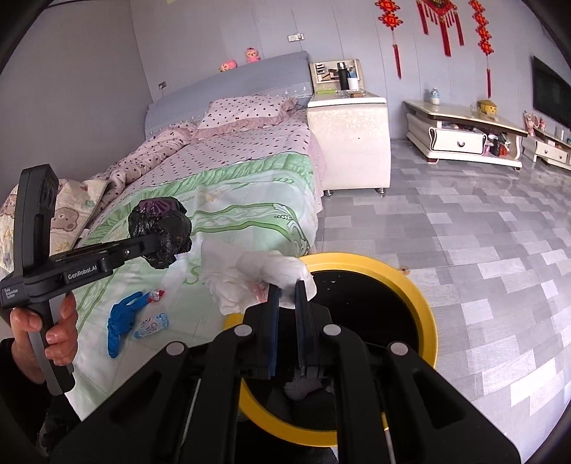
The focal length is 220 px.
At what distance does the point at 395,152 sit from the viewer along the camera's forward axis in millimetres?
1773

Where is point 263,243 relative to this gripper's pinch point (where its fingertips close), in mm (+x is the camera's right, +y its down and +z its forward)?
(-46, -12, 301)

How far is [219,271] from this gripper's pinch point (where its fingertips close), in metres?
0.050

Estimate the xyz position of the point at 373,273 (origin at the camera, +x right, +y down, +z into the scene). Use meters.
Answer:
(0.130, 0.063, 0.306)

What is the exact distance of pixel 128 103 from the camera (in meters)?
1.763

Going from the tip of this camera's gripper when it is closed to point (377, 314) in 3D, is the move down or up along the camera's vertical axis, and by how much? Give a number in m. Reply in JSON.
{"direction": "down", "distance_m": 0.094}

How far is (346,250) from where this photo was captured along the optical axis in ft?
3.307

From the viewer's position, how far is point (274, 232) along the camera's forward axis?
1.499ft

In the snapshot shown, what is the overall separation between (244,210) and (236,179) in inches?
9.58

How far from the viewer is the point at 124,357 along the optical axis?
10.42 inches

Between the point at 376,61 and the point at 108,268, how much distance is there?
2475 mm

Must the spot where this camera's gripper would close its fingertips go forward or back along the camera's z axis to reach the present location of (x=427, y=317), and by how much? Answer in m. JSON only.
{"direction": "forward", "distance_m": 0.092}

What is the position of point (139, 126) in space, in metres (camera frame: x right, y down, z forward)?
(-1.803, -1.296, 2.018)

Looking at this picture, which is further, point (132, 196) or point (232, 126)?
point (232, 126)

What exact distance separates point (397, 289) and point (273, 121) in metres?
1.460

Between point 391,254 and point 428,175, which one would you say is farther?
point 428,175

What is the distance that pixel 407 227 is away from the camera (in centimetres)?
103.1

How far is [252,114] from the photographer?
1.482 metres

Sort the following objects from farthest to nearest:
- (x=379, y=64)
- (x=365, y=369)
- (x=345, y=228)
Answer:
1. (x=379, y=64)
2. (x=345, y=228)
3. (x=365, y=369)

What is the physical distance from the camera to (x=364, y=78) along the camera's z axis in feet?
5.641

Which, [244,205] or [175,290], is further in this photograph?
[244,205]

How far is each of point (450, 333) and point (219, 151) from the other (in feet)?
4.908

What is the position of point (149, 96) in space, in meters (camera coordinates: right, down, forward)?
(-1.805, -1.779, 2.055)

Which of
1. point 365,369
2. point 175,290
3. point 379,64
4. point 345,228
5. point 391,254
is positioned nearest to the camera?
point 365,369

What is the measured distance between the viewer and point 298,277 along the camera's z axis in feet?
0.401

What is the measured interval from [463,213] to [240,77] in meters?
2.177

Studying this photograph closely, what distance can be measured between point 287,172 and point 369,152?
712 mm
